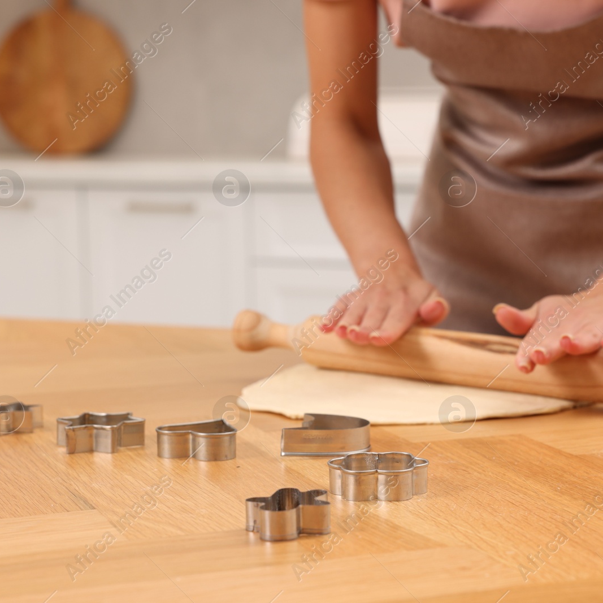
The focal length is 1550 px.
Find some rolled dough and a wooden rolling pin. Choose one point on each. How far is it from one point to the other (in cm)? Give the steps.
Rolled dough: at (387, 397), depth ≈ 120.8 cm
Wooden rolling pin: at (492, 364), depth ≈ 121.5 cm
Offset across the image ≈ 8.6 cm
Depth offset = 121.5 − 120.8 = 0.7 cm
Straight-line distance = √(offset across the image² + depth offset²) = √(8.6² + 0.7²) = 8.6 cm
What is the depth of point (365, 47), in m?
1.45
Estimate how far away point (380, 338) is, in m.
1.26
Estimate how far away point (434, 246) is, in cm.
154.5
